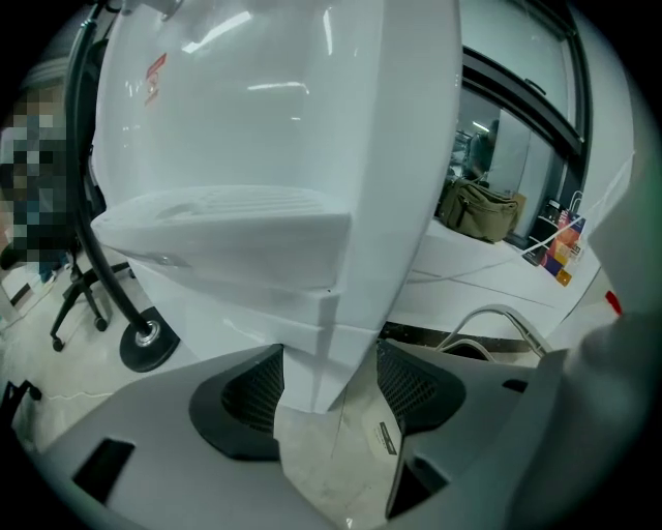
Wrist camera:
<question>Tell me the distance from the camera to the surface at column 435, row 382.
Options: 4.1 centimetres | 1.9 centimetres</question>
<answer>4.1 centimetres</answer>
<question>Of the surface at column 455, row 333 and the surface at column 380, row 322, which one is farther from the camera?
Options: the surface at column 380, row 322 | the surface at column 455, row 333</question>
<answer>the surface at column 455, row 333</answer>
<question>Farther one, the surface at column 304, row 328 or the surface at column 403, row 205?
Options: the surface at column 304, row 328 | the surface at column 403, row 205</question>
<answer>the surface at column 304, row 328</answer>
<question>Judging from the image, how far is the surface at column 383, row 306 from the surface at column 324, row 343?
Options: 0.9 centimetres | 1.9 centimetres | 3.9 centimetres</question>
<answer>3.9 centimetres</answer>
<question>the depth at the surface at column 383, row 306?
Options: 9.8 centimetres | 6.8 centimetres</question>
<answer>6.8 centimetres</answer>
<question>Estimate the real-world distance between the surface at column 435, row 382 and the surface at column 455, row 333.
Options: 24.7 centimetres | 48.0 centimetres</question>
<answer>24.7 centimetres</answer>
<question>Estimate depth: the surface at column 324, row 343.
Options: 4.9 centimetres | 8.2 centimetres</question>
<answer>8.2 centimetres</answer>
